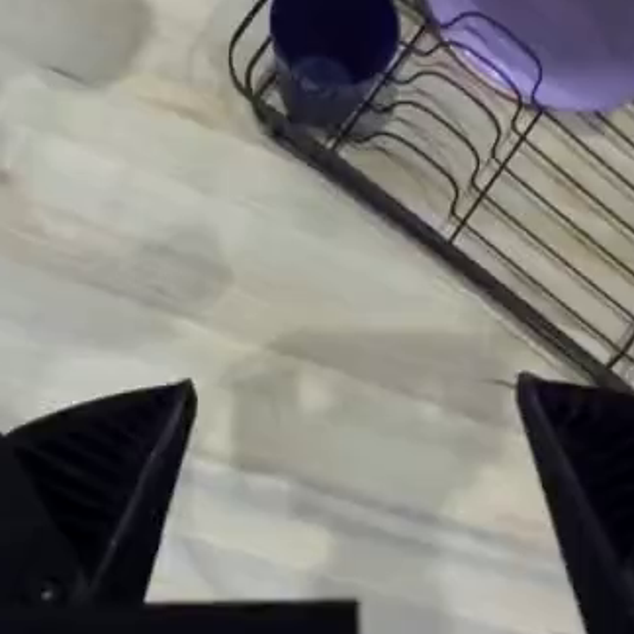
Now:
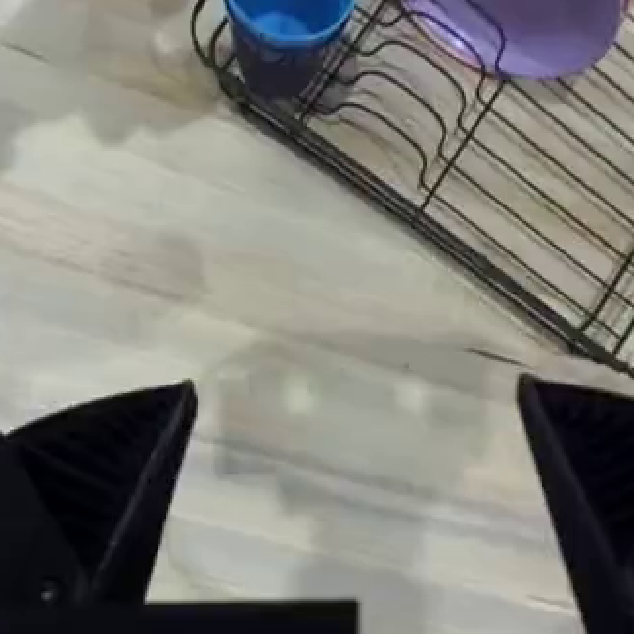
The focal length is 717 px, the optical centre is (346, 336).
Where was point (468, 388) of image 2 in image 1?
[485, 416]
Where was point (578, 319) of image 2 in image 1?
[607, 354]
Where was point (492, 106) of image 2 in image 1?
[526, 137]
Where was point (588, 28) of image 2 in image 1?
[629, 61]
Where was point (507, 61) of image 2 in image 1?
[544, 92]
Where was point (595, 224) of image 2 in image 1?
[628, 257]
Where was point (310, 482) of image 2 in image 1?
[328, 509]
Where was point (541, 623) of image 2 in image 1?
out of view
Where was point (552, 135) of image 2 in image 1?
[587, 167]
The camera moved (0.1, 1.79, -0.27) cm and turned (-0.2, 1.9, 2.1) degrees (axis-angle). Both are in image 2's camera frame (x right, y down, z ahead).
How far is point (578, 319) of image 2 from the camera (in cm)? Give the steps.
Match in image 1: (607, 354)
Lens distortion: small
Without the rotation = (607, 354) rotated by (0.2, -1.9, -2.1) degrees = (581, 342)
Parallax in y = 342 - 319 = 23 px
Pixels from centre = 342 - 336 = 6 px
Depth = (focal length * move down - pixels from centre * move ahead) / parallax = (717 * 1.79 - 6 * (-0.27)) / 23 = (1283.43 - (-1.62)) / 23 = 1285.05 / 23 = 55.9 cm
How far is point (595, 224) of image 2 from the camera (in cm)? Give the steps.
Match in image 1: (628, 257)
Lens distortion: small
Without the rotation = (628, 257) rotated by (0.2, -1.9, -2.1) degrees = (598, 246)
Parallax in y = 246 - 224 = 22 px
Pixels from centre = 246 - 336 = -90 px
Depth = (focal length * move down - pixels from centre * move ahead) / parallax = (717 * 1.79 - (-90) * (-0.27)) / 22 = (1283.43 - 24.3) / 22 = 1259.13 / 22 = 57.2 cm
